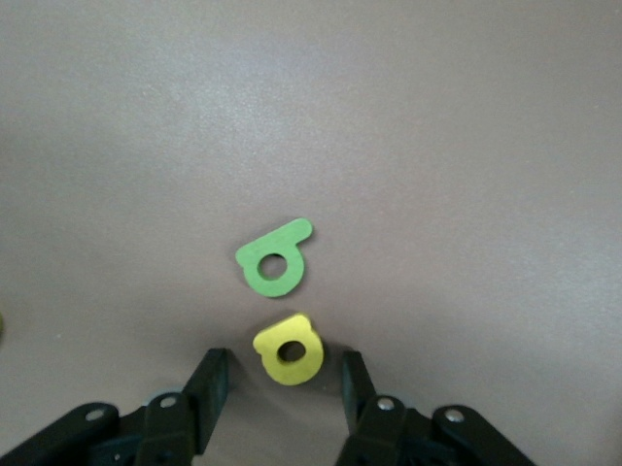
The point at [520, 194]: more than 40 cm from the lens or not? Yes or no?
No.
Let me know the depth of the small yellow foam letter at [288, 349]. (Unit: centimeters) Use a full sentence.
Measured from the camera, the small yellow foam letter at [288, 349] is 15.6 cm away.
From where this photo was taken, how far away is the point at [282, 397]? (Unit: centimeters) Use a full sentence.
The distance from the camera to the point at [282, 397] is 15.6 cm.
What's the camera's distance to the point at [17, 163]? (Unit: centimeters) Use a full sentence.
From where the picture was taken, the point at [17, 163] is about 15.6 cm away.
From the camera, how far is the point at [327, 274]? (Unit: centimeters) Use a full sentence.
The depth of the point at [327, 274] is 15.6 cm.
